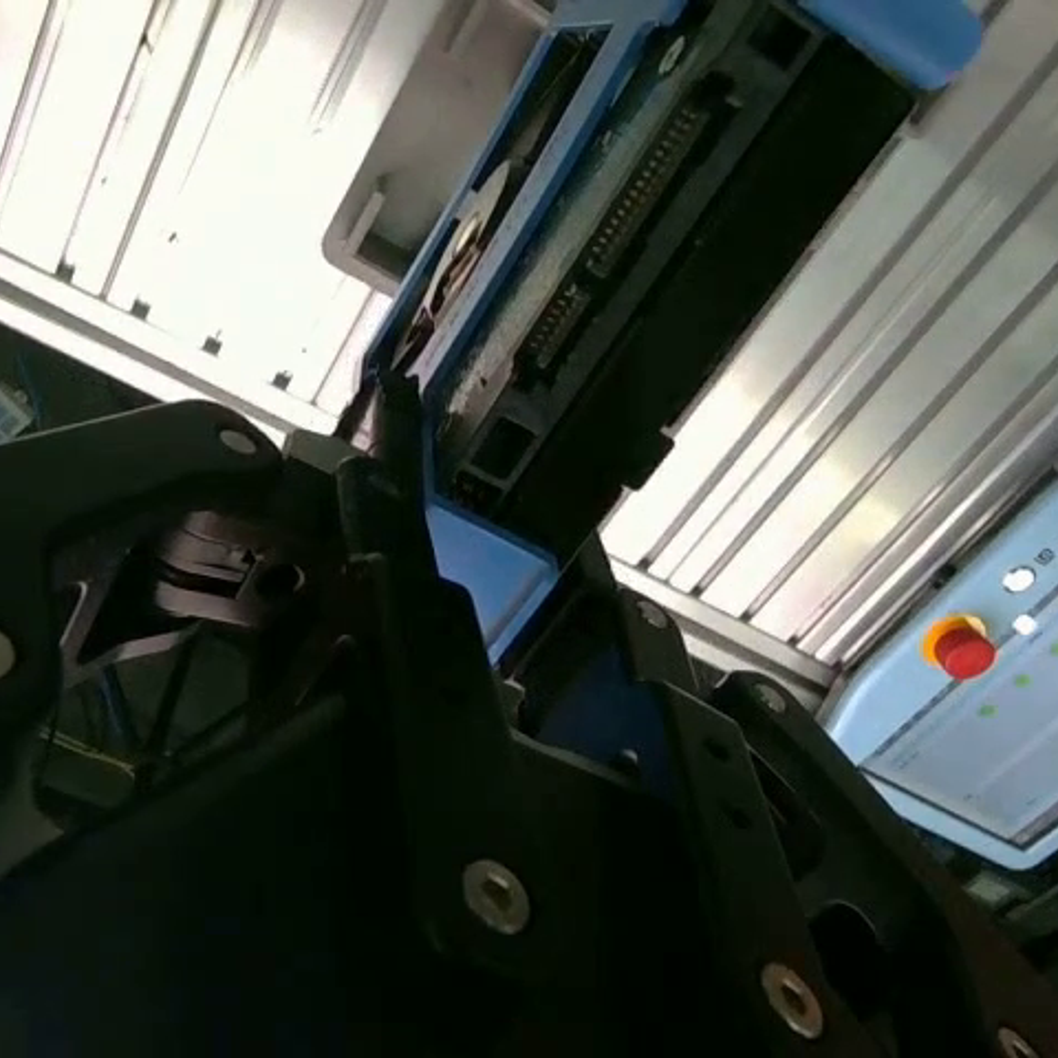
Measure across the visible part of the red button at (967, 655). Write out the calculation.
Actual size ≈ 3.0 cm
Edge pixels: (945, 633), (984, 672)
Apparent size = √((984 - 945)² + (672 - 633)²) = 55 px
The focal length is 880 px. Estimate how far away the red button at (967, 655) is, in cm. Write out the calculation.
Distance = focal length · actual size / apparent size = 880 · 3.0 / 55 = 48.0 cm
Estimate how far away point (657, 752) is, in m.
0.095
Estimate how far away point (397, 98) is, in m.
0.398
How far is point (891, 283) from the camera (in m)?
0.443
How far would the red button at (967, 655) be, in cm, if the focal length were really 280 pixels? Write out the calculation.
Distance = focal length · actual size / apparent size = 280 · 3.0 / 55 = 15.3 cm
